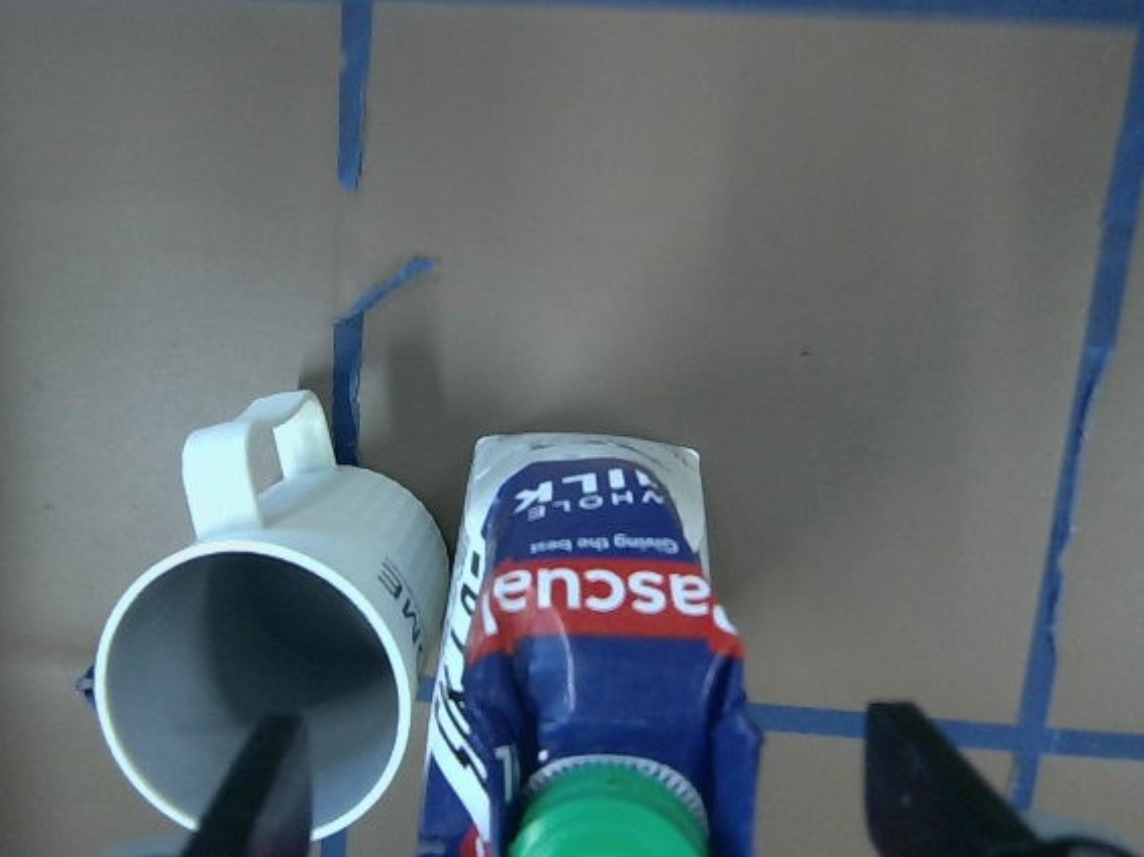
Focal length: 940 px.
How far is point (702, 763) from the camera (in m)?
0.170
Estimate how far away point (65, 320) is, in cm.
32.7
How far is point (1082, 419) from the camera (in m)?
0.307
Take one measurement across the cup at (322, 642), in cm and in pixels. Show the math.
Real size ≈ 7.3 cm
Edges: (153, 568), (417, 684)
Size in the image = √((417 - 153)² + (684 - 568)²) = 288 px
